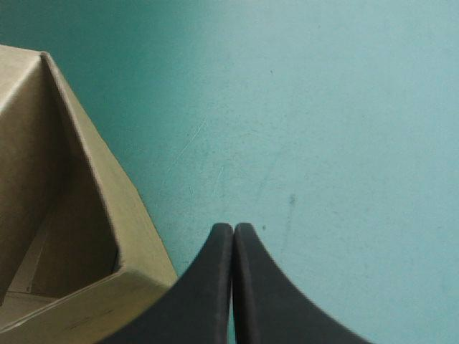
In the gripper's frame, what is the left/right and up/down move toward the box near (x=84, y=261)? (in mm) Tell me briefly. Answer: Move 120 mm left and 113 mm down.
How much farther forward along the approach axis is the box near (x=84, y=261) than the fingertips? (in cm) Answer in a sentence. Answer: Projected onto the approach axis, the distance from the fingertips to the box near (x=84, y=261) comes to 14.0 cm.
